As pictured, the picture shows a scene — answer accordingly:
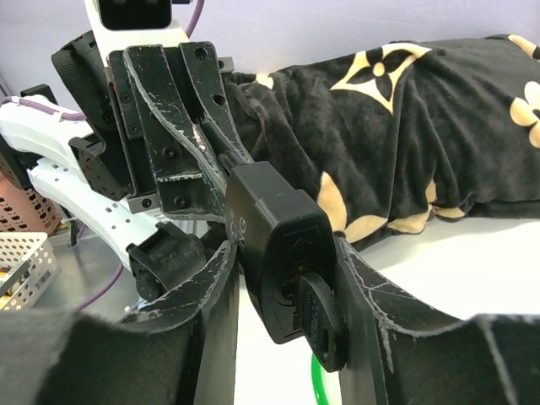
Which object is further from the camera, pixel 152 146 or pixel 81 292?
pixel 81 292

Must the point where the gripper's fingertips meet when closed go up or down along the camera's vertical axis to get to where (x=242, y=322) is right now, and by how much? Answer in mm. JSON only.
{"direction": "down", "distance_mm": 152}

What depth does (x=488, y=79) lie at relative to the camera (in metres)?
0.51

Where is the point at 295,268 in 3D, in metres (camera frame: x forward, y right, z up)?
(0.120, 0.009, -0.022)

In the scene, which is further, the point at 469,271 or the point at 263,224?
the point at 469,271

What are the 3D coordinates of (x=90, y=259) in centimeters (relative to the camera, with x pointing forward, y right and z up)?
(70.4, -33.6, -10.7)

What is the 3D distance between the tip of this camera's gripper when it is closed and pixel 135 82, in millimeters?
130

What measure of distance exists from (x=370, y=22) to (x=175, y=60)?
55.1 cm

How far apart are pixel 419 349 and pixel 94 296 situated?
659 millimetres

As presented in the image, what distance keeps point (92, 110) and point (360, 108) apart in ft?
1.18

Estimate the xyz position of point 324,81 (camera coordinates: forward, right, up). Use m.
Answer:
(0.552, 0.084, 0.185)

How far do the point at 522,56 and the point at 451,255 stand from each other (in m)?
0.34

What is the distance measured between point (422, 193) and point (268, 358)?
1.045ft

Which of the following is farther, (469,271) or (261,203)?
(469,271)

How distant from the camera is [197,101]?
21.2 centimetres

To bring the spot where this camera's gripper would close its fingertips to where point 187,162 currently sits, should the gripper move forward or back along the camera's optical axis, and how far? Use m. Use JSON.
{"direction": "forward", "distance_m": 0.062}

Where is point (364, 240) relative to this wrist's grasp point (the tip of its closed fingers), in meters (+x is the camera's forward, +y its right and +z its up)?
(0.415, 0.141, -0.041)

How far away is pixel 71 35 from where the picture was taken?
0.60 metres

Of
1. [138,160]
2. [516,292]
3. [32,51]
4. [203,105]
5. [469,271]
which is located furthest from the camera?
[32,51]

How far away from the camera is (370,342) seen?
0.07 meters

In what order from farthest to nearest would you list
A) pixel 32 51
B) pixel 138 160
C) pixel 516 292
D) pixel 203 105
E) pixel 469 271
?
pixel 32 51 → pixel 469 271 → pixel 516 292 → pixel 138 160 → pixel 203 105

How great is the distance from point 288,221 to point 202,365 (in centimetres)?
5.2

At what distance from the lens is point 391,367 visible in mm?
56

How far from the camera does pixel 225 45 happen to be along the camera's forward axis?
652 millimetres

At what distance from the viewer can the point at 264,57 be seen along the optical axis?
671mm

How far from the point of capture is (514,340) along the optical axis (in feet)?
0.10

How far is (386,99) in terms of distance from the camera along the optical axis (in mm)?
520
